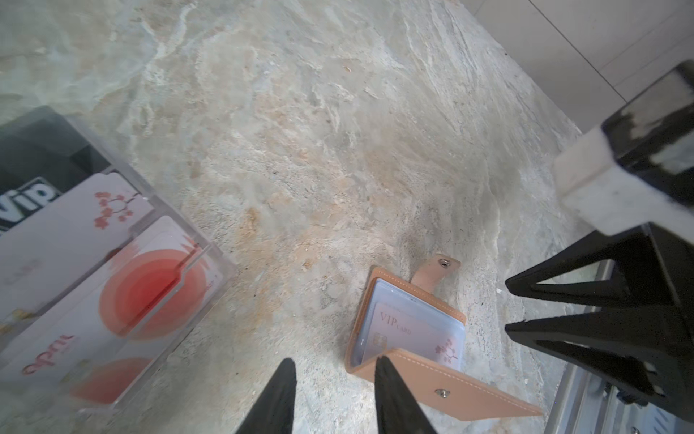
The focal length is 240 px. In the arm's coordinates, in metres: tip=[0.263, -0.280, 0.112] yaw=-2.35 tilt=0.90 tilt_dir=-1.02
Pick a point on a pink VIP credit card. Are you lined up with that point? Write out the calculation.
Pink VIP credit card: pixel (412, 332)
Spot straight below the gripper: (298, 352)
Offset right in the image ≈ 0.095 m
Offset up in the image ≈ 0.014 m
Image right, in the arm's axes = (cos(yaw), sin(yaw)) = (cos(-2.35), sin(-2.35)) = (-0.703, -0.711)
Image up, in the arm's axes = (-sin(yaw), cos(yaw)) = (0.711, -0.703)
Move = offset right * image right + offset up * image up = 0.095 * (-0.703, -0.711) + 0.014 * (0.711, -0.703) = (-0.057, -0.077) m
New position = tip + move = (0.263, -0.280) + (-0.057, -0.077) = (0.206, -0.357) m
Distance to move = sqrt((-0.057)^2 + (-0.077)^2) = 0.096 m
Lined up (within 0.02 m)? 0.096 >= 0.02, so no
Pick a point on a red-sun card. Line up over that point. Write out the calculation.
Red-sun card: pixel (150, 293)
Spot straight below the gripper: (298, 352)
Offset right in the image ≈ -0.094 m
Offset up in the image ≈ 0.032 m
Image right, in the arm's axes = (cos(yaw), sin(yaw)) = (cos(-2.35), sin(-2.35)) = (-0.703, -0.711)
Image up, in the arm's axes = (-sin(yaw), cos(yaw)) = (0.711, -0.703)
Move = offset right * image right + offset up * image up = -0.094 * (-0.703, -0.711) + 0.032 * (0.711, -0.703) = (0.089, 0.044) m
New position = tip + move = (0.263, -0.280) + (0.089, 0.044) = (0.352, -0.236) m
Distance to move = sqrt(0.089^2 + 0.044^2) = 0.099 m
Lined up before moving (within 0.02 m)? 0.099 >= 0.02, so no
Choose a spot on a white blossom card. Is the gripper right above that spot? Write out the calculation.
White blossom card: pixel (74, 226)
Spot straight below the gripper: (298, 352)
Offset right in the image ≈ -0.125 m
Offset up in the image ≈ 0.058 m
Image right, in the arm's axes = (cos(yaw), sin(yaw)) = (cos(-2.35), sin(-2.35)) = (-0.703, -0.711)
Image up, in the arm's axes = (-sin(yaw), cos(yaw)) = (0.711, -0.703)
Move = offset right * image right + offset up * image up = -0.125 * (-0.703, -0.711) + 0.058 * (0.711, -0.703) = (0.129, 0.048) m
New position = tip + move = (0.263, -0.280) + (0.129, 0.048) = (0.392, -0.232) m
Distance to move = sqrt(0.129^2 + 0.048^2) = 0.138 m
Lined up (within 0.02 m)? 0.138 >= 0.02, so no
